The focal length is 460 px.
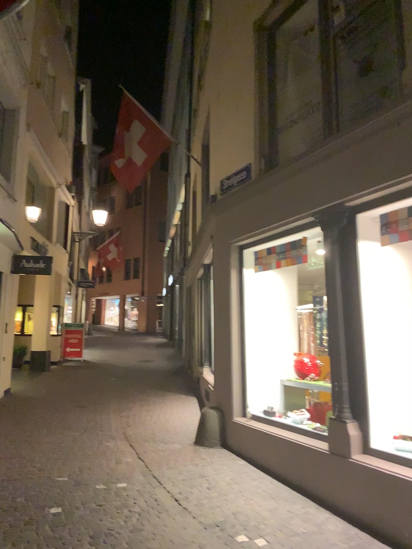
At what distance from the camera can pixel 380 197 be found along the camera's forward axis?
3.92 meters

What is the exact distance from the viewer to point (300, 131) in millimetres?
4926

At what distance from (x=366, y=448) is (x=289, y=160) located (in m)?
2.92

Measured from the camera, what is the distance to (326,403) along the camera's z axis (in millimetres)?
4918

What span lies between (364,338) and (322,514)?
1.58 meters

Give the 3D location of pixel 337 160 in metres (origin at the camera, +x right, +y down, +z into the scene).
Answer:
(1.23, -1.01, 4.28)

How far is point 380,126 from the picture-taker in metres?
3.78

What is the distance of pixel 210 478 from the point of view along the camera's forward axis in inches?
183

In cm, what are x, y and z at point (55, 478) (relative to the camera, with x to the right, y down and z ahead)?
(-146, 205, 445)

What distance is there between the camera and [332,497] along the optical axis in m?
4.04

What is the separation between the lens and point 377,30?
4.04 meters

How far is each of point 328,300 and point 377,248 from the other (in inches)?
26.7

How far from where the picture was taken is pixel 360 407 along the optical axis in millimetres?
4148

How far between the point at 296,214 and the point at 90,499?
3.38 metres

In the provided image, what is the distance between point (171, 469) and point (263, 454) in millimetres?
1001

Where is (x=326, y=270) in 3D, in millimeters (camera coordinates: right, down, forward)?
(1193, 16, 4500)

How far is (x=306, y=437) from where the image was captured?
456 cm
